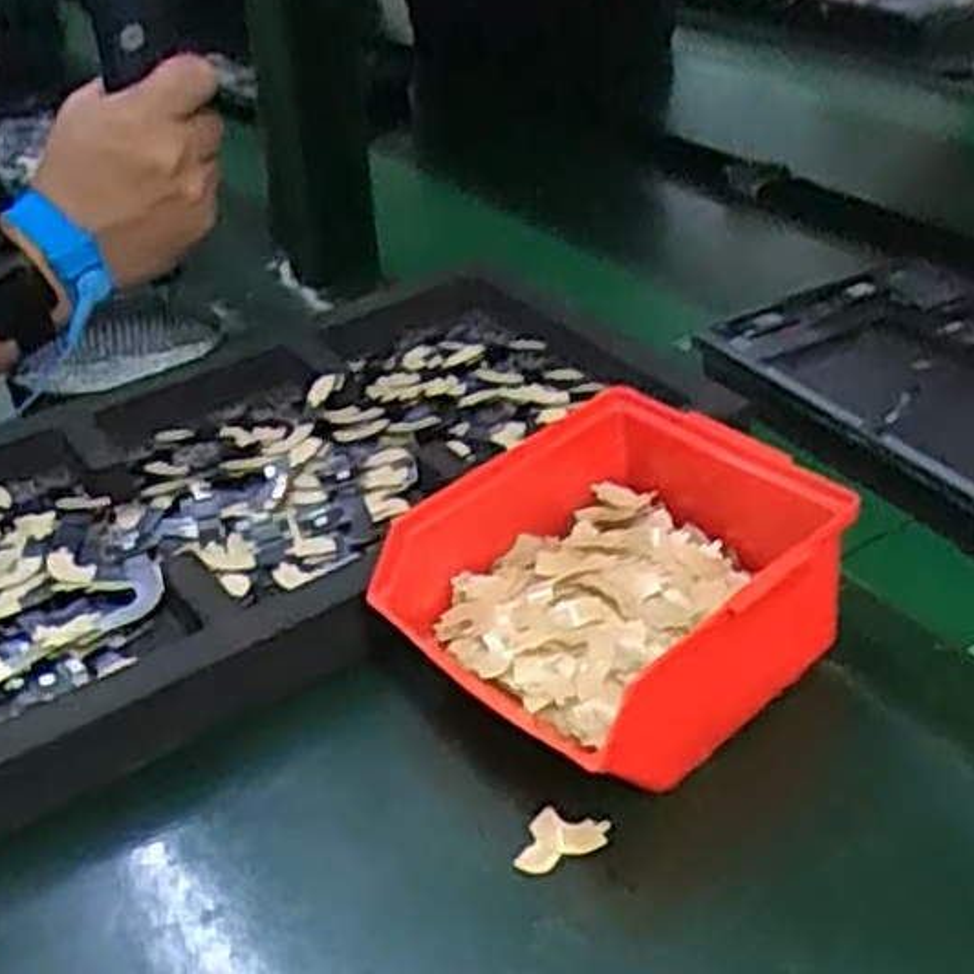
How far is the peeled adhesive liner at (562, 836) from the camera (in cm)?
38.7
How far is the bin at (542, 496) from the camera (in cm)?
44.0
